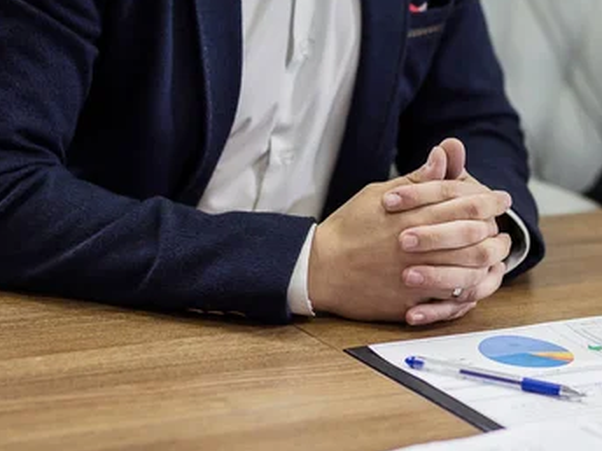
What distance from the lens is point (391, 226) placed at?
46.4 inches

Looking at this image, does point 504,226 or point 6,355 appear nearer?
point 6,355

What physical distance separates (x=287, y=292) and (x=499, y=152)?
474 mm

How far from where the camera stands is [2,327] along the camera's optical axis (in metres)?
1.12

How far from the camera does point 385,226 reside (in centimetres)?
118

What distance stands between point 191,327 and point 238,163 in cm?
36

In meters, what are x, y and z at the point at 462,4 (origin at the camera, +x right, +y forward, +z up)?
(0.20, 1.61, 0.27)

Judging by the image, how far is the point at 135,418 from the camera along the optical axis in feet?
3.08

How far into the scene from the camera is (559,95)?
7.56 feet

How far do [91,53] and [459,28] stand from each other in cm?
53

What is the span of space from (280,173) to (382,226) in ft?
1.09

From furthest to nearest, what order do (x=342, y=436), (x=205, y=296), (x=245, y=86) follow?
(x=245, y=86)
(x=205, y=296)
(x=342, y=436)

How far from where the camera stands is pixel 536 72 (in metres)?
2.27

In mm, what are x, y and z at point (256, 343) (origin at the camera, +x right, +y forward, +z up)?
(-37, 1113, -99)

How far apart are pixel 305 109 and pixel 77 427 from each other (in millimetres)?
644

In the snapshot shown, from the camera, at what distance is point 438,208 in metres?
1.18

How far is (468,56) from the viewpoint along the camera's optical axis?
1.63 meters

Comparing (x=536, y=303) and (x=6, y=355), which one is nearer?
(x=6, y=355)

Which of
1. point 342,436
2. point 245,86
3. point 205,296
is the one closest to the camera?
point 342,436

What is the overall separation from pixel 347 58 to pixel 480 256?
39 centimetres

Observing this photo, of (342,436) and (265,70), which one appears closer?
(342,436)

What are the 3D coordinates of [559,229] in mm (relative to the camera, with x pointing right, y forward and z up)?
(302, 1549, -5)

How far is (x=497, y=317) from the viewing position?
1212 millimetres
